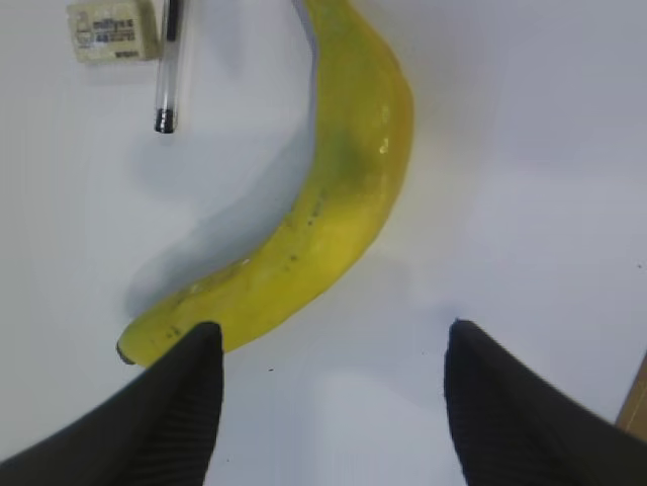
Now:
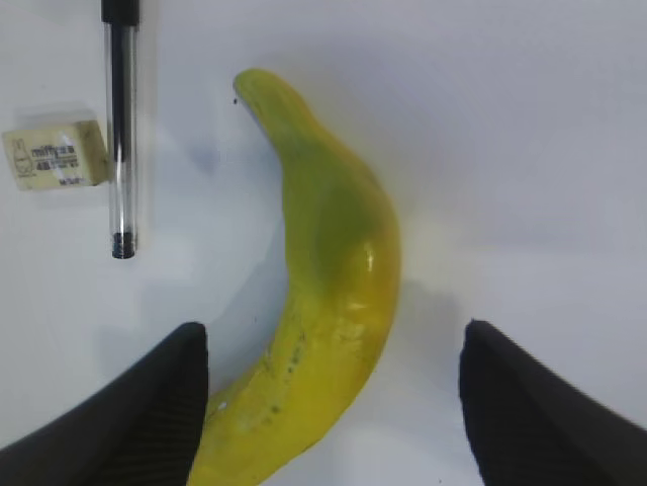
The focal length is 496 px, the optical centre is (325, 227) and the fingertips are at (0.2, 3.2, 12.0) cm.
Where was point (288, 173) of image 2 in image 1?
[324, 55]
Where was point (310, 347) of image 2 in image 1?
[329, 203]
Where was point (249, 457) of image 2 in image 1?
[267, 301]
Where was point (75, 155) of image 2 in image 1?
[132, 29]
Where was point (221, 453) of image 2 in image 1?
[243, 300]
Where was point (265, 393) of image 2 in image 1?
[285, 244]
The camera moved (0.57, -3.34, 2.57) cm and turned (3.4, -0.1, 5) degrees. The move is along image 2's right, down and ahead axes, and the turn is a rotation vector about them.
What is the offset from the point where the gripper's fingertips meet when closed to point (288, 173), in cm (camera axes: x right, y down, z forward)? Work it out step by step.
Match in image 1: (324, 55)
Lens distortion: small
Corrected for the turn = (324, 55) rotated by (-3.4, 0.1, -5) degrees = (311, 88)
Disparity in y = 88 - 173 = -85 px
Pixels from centre = 88 - 227 = -139 px
Depth = (focal length * move down - pixels from centre * move ahead) / disparity = (496 * (-3.34) - (-139) * 2.57) / (-85) = (-1656.64 - (-357.23)) / (-85) = -1299.41 / (-85) = 15.3 cm
Right of the camera = (x - centre x) * depth / focal length = (288 - 325) * 15.3 / 496 = -1.1 cm
Down from the camera = (y - centre y) * depth / focal length = (173 - 227) * 15.3 / 496 = -1.7 cm
Offset = (right, down, depth) - fingertips = (-1.1, -1.7, 15.3) - (0.2, 3.2, 12.0) = (-1.3, -4.9, 3.3) cm
If I closed now, would that point be between the fingertips? no
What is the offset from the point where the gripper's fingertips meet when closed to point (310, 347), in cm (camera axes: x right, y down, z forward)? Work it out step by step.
Match in image 1: (329, 203)
Lens distortion: small
Corrected for the turn = (329, 203) rotated by (-3.4, 0.1, -5) degrees = (329, 232)
Disparity in y = 232 - 347 = -115 px
Pixels from centre = 232 - 227 = 5 px
Depth = (focal length * move down - pixels from centre * move ahead) / disparity = (496 * (-3.34) - 5 * 2.57) / (-115) = (-1656.64 - 12.85) / (-115) = -1669.49 / (-115) = 14.5 cm
Right of the camera = (x - centre x) * depth / focal length = (310 - 325) * 14.5 / 496 = -0.4 cm
Down from the camera = (y - centre y) * depth / focal length = (347 - 227) * 14.5 / 496 = 3.5 cm
Offset = (right, down, depth) - fingertips = (-0.4, 3.5, 14.5) - (0.2, 3.2, 12.0) = (-0.6, 0.3, 2.5) cm
If I closed now, would that point be between the fingertips? no
